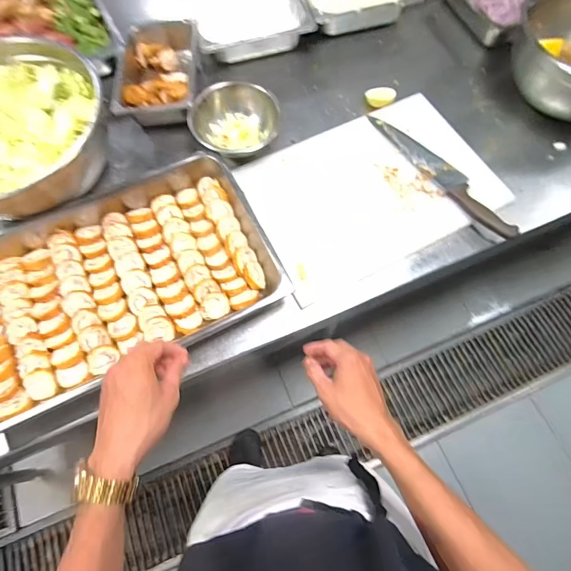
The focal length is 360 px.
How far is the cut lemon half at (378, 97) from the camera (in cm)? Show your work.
Edge pixels: (364, 99), (396, 94)
Physical size ≈ 6.9 cm
Size in pixels = √((396 − 364)² + (99 − 94)²) = 32 px
Distance = focal length × physical size / size in pixels = 360 × 6.9 / 32 = 77.6 cm
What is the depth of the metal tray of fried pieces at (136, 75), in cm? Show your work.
Edge pixels: (156, 20), (156, 126)
Physical size ≈ 22.8 cm
Size in pixels = 126 − 20 = 106 px
Distance = focal length × physical size / size in pixels = 360 × 22.8 / 106 = 77.4 cm
